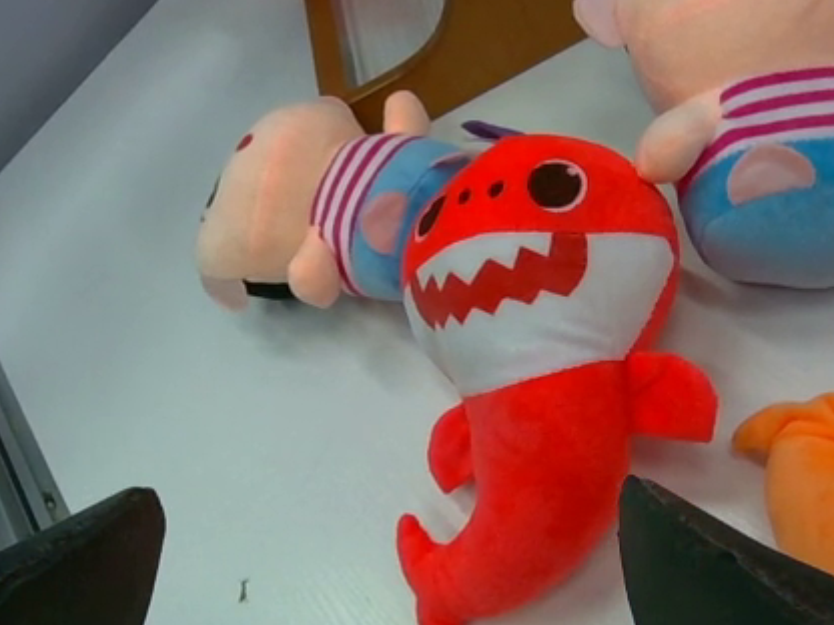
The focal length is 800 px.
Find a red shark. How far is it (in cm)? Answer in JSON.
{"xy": [542, 261], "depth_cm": 29.4}
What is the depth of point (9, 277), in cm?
66.9
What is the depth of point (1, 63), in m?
0.741
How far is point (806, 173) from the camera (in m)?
0.283
